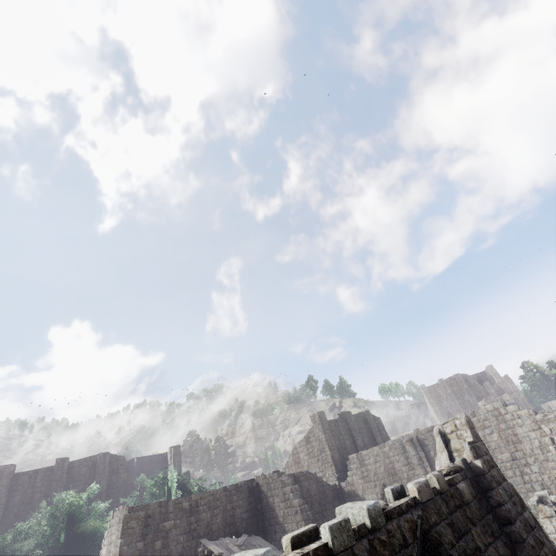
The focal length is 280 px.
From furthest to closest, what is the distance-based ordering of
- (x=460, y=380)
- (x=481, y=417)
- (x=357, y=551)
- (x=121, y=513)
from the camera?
1. (x=460, y=380)
2. (x=481, y=417)
3. (x=121, y=513)
4. (x=357, y=551)

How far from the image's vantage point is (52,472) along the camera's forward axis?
3259cm

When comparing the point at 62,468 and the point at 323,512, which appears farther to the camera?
the point at 62,468

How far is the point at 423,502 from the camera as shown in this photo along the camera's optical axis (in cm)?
602

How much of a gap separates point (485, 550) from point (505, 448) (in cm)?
1742

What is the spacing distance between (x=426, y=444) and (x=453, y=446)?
16.7m

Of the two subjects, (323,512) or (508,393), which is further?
(508,393)

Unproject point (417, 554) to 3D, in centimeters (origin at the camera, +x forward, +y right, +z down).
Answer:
(516, 259, 514)

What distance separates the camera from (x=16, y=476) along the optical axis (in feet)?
102

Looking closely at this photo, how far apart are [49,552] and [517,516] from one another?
34118 mm

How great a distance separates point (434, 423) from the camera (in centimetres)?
7925

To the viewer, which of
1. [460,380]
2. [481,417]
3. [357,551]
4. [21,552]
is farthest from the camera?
[460,380]

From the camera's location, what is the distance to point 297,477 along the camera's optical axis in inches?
1021

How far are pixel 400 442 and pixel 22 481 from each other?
134 ft

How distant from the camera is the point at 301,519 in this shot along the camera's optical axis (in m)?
19.0

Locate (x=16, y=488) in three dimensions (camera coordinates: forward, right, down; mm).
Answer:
(30594, -28825, 23184)

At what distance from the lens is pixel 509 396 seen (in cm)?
6319

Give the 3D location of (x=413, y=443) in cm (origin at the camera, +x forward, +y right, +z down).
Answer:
(2308, 1129, 1374)

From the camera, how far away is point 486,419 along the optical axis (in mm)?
20172

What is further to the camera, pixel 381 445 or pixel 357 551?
pixel 381 445

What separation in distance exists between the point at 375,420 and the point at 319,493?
15.4 metres

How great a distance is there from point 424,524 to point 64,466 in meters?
43.1

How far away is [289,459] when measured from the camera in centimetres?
3369
